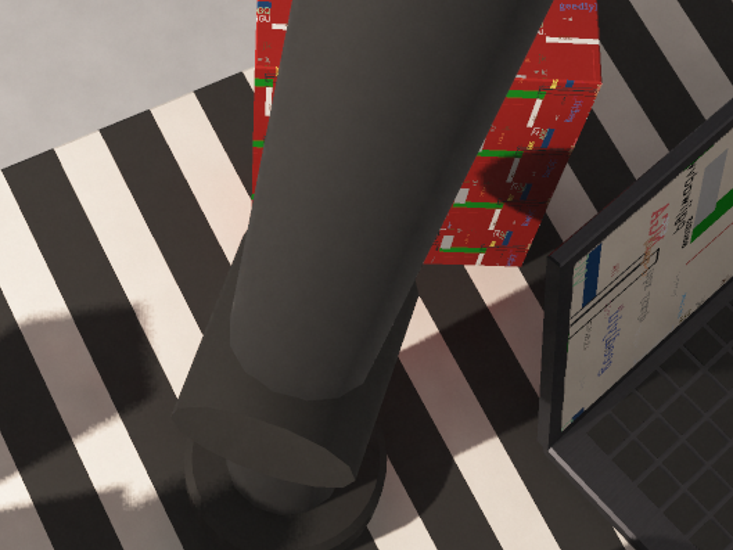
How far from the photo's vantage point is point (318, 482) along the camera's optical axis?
65.8cm

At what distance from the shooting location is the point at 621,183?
2.989 feet

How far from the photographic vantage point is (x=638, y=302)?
30.82 inches

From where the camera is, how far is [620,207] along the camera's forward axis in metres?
0.69

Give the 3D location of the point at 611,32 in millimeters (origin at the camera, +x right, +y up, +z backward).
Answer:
(147, 145, -948)

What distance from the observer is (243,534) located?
30.90 inches

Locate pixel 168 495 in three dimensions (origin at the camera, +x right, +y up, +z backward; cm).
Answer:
(-10.2, -11.4, -82.5)

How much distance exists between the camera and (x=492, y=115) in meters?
0.40

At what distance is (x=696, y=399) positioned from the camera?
85.2cm

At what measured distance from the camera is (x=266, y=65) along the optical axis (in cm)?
67.9

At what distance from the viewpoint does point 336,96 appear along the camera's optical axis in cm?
38.5

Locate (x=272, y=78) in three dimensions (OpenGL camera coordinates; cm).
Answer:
(-4.1, 8.5, -68.7)
